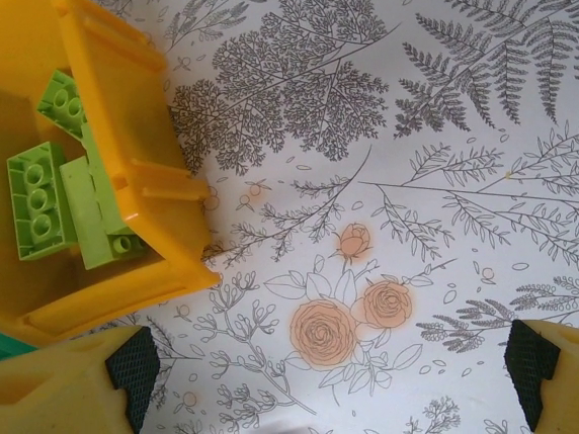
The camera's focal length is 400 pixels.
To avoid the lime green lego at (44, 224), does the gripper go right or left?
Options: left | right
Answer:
right
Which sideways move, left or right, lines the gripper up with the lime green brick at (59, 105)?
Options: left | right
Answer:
left
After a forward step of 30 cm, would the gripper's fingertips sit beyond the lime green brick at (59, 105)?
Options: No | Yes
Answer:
Yes
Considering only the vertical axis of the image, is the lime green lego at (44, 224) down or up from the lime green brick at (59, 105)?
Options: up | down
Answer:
down
